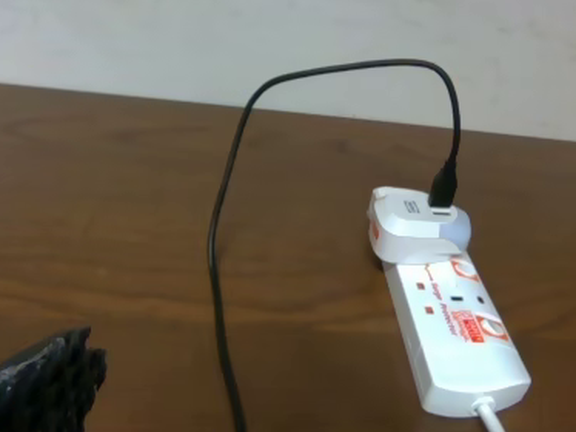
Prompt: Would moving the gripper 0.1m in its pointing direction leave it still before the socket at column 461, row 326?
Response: Yes

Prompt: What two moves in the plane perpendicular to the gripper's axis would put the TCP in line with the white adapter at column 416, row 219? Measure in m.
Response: right by 0.056, then down by 0.086

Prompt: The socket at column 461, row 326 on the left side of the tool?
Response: No

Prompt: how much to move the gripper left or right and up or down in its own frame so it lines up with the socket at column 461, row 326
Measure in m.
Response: right by 0.077, then down by 0.128

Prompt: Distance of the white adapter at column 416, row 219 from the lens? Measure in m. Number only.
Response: 0.337

